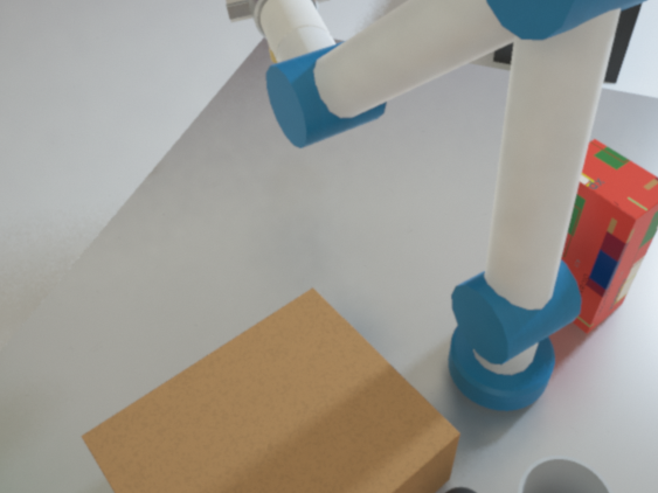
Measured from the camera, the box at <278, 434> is 20.7 in away.
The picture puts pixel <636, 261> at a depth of 24.8 in.
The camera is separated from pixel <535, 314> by 21.3 in.
